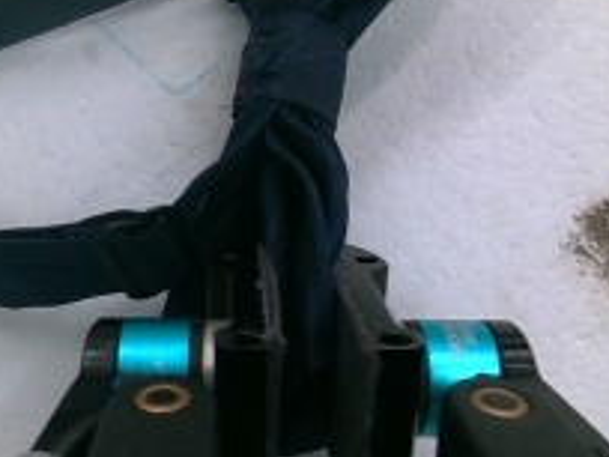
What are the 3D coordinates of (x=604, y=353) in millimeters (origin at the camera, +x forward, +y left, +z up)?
(120, -52, -22)

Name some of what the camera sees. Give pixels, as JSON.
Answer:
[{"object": "navy bow tie", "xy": [276, 189]}]

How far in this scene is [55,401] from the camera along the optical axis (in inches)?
4.38

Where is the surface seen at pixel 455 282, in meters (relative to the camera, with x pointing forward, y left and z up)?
(0.121, -0.027, -0.010)

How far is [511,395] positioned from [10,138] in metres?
0.10

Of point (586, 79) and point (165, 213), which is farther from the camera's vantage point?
point (586, 79)

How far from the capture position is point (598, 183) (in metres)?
0.13

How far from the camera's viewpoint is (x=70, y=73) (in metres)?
0.13

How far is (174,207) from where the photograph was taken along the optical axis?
9.0 cm

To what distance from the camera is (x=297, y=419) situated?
0.289 ft

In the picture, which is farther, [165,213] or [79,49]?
[79,49]

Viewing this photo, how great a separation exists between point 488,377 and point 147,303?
0.05 m

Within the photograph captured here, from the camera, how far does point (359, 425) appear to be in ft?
0.25

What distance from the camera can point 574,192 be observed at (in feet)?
0.42

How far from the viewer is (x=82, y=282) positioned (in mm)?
93

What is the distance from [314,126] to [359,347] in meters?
0.03
